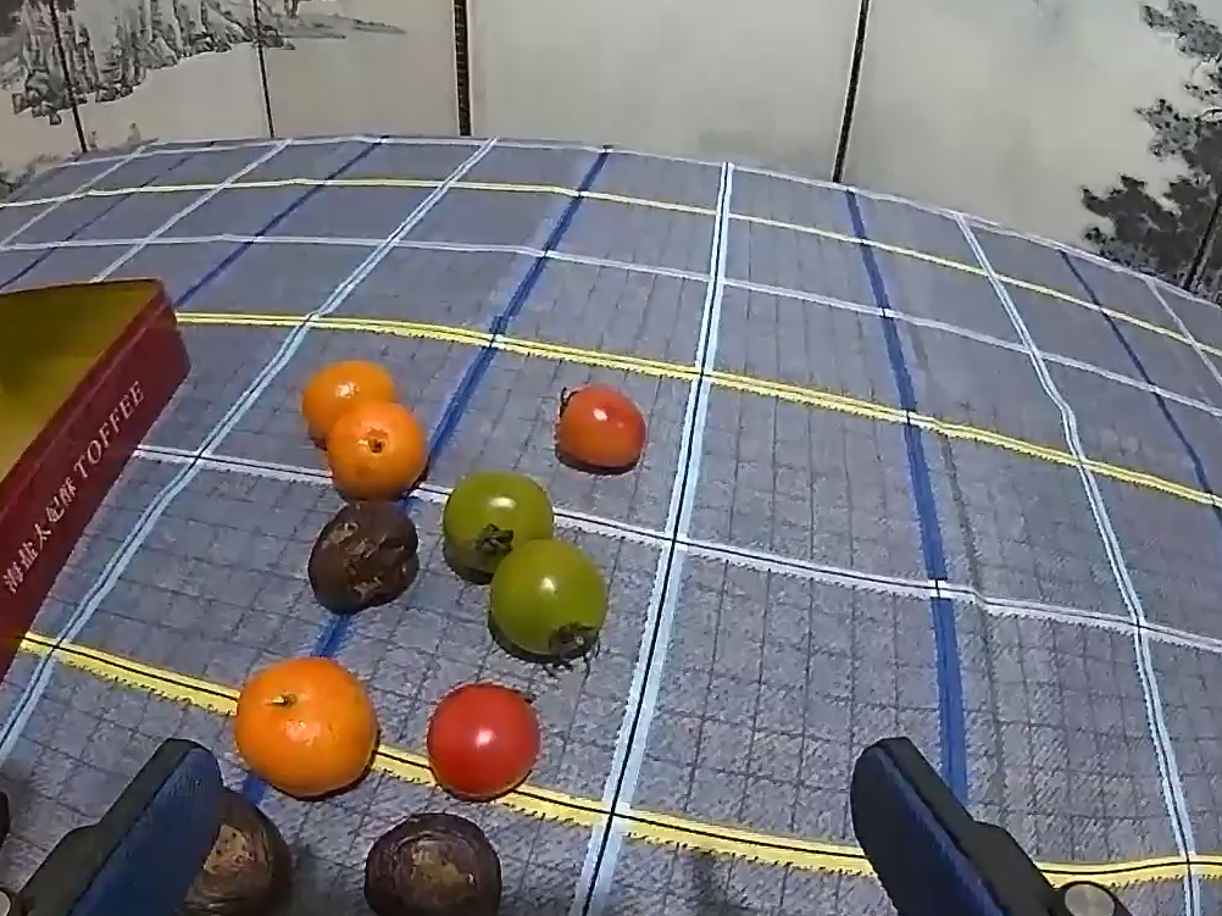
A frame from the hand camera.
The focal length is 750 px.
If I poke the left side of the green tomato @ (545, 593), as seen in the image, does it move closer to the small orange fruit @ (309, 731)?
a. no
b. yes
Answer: a
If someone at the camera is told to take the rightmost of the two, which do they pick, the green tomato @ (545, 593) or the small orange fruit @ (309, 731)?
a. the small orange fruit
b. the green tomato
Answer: b
